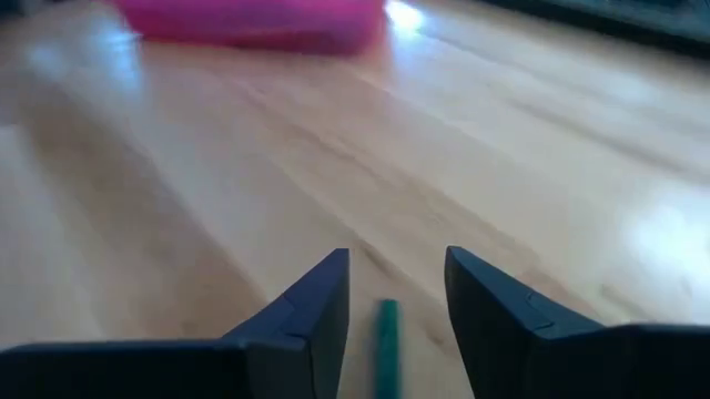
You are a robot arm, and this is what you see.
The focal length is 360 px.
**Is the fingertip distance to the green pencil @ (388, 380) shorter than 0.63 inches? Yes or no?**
No.

